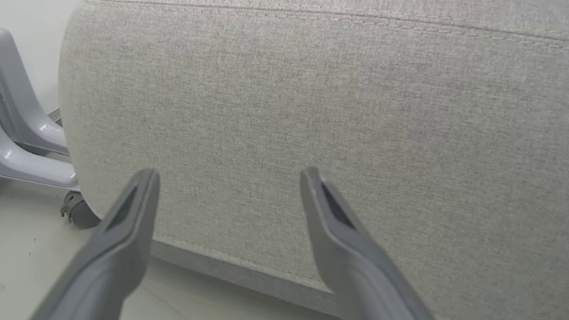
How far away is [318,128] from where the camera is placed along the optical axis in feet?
0.786

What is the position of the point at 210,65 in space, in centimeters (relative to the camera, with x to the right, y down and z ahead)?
(-4.9, -6.4, 24.4)

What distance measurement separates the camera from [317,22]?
23.0 cm

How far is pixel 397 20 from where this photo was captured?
8.71 inches

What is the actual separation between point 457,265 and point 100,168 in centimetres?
29.4

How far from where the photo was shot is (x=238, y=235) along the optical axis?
1.010 feet

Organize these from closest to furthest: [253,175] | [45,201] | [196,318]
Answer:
[253,175], [196,318], [45,201]

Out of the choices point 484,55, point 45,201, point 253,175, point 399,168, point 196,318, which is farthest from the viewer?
point 45,201

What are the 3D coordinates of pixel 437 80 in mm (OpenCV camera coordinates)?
(85, -45, 216)

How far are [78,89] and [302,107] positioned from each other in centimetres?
19.2

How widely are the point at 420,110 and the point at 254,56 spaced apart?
4.13 inches

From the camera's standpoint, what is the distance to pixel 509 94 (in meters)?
0.210

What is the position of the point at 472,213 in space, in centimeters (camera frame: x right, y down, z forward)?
(11.4, 3.2, 23.9)

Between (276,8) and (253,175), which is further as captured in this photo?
(253,175)

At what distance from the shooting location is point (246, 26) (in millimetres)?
238

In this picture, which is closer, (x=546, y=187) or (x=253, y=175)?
(x=546, y=187)

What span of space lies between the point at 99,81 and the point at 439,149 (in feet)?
0.806

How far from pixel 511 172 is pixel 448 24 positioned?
0.298ft

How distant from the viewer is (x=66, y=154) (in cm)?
54.5

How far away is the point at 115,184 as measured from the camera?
321 mm

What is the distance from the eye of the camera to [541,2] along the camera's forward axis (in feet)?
0.714

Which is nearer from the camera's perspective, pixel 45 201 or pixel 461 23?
pixel 461 23

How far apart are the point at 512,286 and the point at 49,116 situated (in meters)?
0.671
